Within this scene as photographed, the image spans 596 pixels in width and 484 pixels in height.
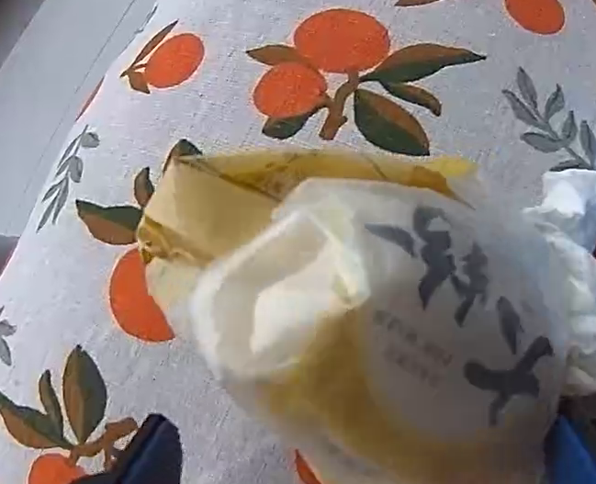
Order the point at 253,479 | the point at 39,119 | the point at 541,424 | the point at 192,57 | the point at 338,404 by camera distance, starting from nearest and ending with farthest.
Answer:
1. the point at 338,404
2. the point at 541,424
3. the point at 253,479
4. the point at 192,57
5. the point at 39,119

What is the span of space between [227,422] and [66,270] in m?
0.06

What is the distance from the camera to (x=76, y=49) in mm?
829

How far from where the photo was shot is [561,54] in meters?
0.15

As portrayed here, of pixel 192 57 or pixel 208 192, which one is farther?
pixel 192 57

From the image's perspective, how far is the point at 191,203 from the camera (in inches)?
3.75

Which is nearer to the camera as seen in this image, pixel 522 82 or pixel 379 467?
pixel 379 467

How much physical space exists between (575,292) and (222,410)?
0.09 metres

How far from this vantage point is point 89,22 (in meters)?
0.84

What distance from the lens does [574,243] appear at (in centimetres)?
11.4

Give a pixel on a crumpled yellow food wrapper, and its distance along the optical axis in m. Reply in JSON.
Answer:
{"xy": [387, 341], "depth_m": 0.078}

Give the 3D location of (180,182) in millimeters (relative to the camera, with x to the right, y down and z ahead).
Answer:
(-21, -11, 97)

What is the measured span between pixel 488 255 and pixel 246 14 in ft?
0.37

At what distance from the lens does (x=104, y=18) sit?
0.84 meters

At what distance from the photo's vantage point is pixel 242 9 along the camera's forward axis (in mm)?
162

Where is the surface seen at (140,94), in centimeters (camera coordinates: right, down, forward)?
(-4.8, -4.5, 16.4)

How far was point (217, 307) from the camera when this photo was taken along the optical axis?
8.1cm

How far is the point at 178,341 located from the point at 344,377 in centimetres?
7.3
